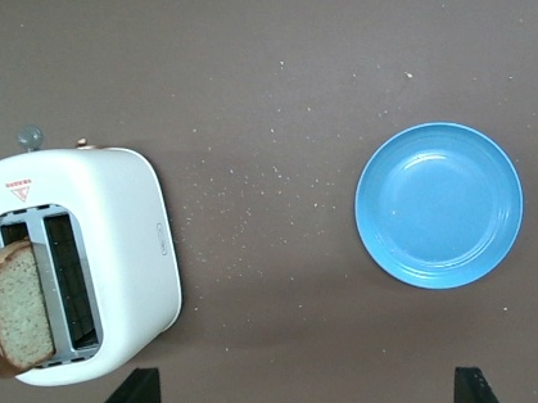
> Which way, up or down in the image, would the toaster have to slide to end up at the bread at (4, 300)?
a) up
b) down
b
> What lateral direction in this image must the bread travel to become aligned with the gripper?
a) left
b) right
b
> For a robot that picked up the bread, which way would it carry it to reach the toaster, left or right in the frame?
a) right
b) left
a
